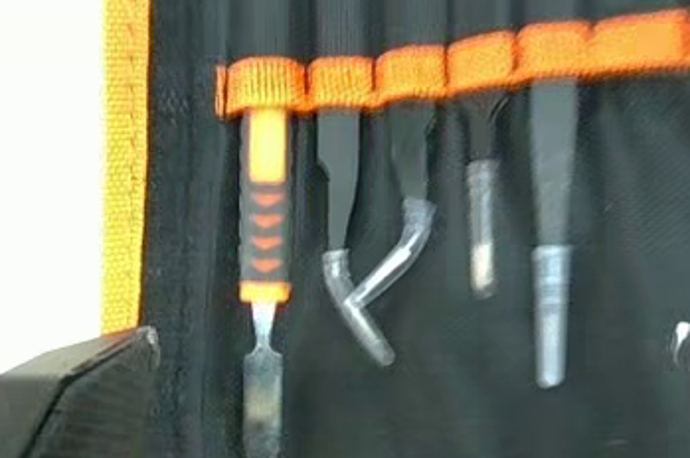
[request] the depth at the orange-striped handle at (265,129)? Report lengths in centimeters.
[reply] about 16.0 cm
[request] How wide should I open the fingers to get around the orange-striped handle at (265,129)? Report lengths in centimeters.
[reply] about 1.0 cm
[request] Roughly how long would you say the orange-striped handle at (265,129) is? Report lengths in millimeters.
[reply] about 40 mm
